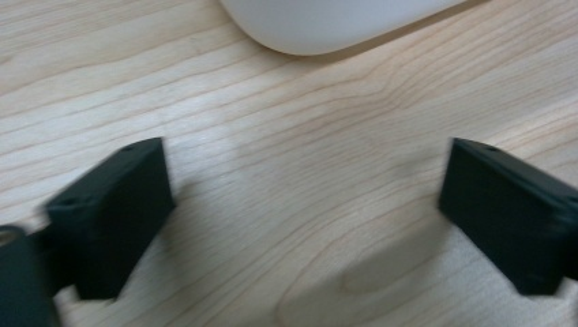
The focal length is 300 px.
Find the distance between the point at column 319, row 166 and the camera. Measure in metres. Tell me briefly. The point at column 319, row 166 has a depth from the camera of 0.108 m.
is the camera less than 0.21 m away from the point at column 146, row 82 yes
